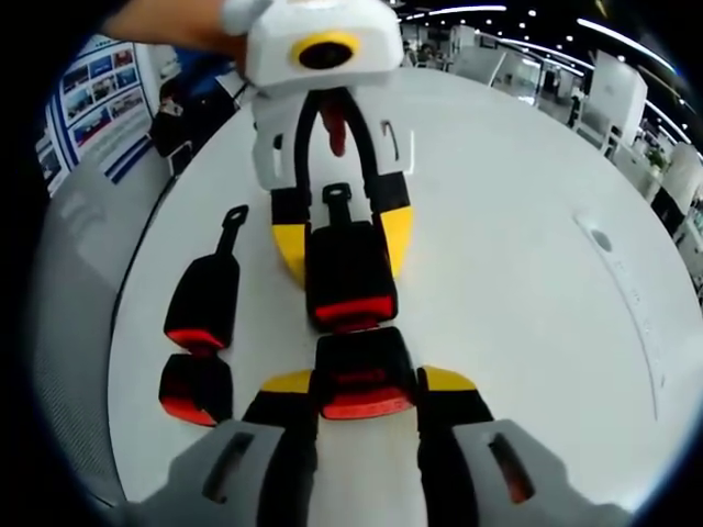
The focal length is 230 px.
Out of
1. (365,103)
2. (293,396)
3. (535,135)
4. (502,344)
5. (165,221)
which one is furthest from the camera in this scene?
(535,135)

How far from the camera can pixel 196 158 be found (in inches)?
14.59

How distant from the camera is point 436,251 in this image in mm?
176

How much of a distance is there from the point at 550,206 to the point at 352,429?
12.03 inches

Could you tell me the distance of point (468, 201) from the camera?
0.210 m

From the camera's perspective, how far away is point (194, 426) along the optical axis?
4.02 inches

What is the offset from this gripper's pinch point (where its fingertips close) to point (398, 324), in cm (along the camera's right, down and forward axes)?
(2.0, -2.6, 1.9)

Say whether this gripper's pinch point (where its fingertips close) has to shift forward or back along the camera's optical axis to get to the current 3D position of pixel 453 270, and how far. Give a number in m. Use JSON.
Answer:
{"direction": "forward", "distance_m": 0.039}

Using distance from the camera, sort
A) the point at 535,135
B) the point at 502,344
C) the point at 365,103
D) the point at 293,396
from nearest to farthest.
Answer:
the point at 293,396
the point at 365,103
the point at 502,344
the point at 535,135

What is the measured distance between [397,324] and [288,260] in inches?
3.23

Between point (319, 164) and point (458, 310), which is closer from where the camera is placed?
point (458, 310)

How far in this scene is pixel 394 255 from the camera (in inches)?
5.72

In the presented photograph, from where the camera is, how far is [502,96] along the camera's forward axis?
0.641 m

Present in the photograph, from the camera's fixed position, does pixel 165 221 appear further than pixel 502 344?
Yes

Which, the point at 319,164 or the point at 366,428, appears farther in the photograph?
the point at 319,164

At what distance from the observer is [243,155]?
32.3 cm

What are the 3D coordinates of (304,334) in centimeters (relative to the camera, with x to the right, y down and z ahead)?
(-3.7, 4.3, 14.4)

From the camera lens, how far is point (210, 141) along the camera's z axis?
0.430 m

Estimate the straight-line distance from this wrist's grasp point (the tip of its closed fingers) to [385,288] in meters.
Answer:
0.052

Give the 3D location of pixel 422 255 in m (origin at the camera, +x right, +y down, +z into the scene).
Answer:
(0.047, -0.010, 0.174)

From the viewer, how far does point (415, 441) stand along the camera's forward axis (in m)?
0.100

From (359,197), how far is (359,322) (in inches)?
5.34

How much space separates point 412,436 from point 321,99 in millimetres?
207

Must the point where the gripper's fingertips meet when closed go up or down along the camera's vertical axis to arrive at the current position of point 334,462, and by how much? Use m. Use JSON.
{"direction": "down", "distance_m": 0.048}

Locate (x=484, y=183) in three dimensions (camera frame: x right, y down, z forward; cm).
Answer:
(14.4, -9.8, 22.9)

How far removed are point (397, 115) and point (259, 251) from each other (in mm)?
152

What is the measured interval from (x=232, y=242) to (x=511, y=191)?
0.307 meters
